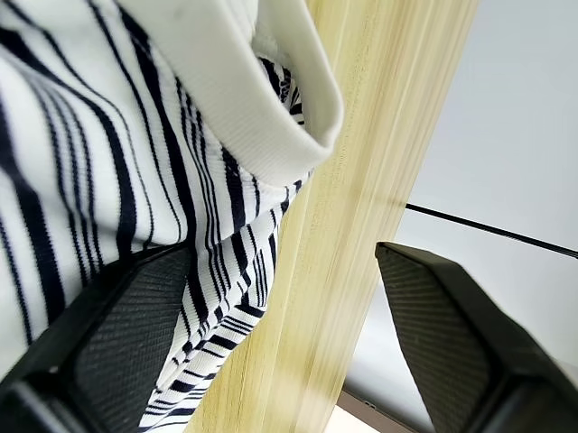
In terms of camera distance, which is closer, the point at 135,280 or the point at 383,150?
the point at 135,280

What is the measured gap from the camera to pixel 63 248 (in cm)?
6.5

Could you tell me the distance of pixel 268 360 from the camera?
216mm

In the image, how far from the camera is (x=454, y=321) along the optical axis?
0.059 metres

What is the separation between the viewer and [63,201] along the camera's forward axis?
59 mm

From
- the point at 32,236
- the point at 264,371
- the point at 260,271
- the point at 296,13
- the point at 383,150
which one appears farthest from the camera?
the point at 383,150

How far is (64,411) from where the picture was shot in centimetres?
4.4

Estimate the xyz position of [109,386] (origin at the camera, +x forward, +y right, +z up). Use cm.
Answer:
(5.4, -3.6, -3.1)

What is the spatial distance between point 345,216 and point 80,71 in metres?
0.237

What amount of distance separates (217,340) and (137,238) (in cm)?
7.4

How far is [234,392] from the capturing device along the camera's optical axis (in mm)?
178

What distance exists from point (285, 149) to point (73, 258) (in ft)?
0.209

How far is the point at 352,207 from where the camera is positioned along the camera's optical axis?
0.917ft

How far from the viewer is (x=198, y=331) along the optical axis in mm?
102

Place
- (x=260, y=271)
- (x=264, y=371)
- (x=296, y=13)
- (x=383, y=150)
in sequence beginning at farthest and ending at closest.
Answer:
(x=383, y=150), (x=264, y=371), (x=260, y=271), (x=296, y=13)

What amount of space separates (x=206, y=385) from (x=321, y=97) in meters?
0.141

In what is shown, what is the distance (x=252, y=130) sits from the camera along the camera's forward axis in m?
0.080

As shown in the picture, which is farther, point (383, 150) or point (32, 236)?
point (383, 150)

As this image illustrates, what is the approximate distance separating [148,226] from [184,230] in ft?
0.043

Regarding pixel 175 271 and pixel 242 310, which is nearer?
pixel 175 271

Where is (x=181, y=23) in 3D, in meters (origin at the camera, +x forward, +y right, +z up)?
(0.060, -0.023, 0.046)

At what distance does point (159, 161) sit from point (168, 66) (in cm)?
2.2

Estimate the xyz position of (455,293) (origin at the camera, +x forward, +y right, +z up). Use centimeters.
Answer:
(6.1, 3.7, -1.4)
